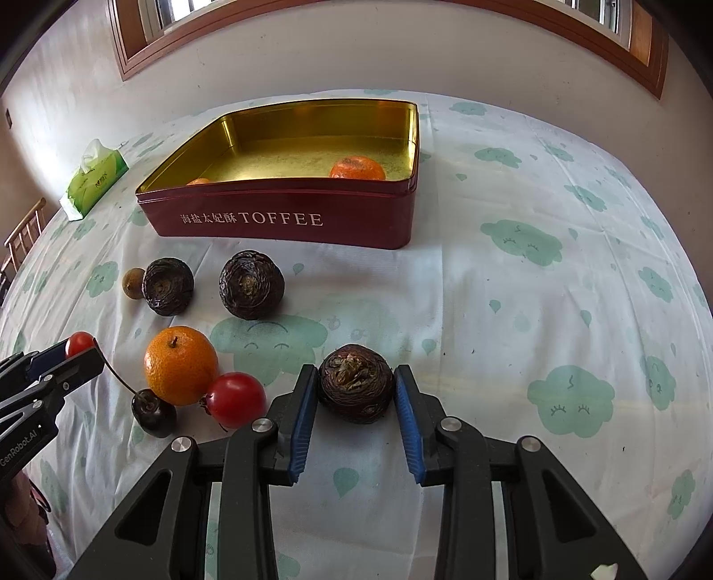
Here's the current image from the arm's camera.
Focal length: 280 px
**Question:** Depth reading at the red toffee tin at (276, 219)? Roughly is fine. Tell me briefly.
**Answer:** Approximately 170 millimetres.

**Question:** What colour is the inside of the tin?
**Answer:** Gold

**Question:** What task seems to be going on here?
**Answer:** Sorting fruit into a tin

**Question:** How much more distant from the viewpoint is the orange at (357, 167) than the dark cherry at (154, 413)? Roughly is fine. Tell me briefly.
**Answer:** Roughly 76 millimetres.

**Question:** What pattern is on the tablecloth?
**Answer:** It has pale green clouds with sleepy faces and small raindrops on a white background.

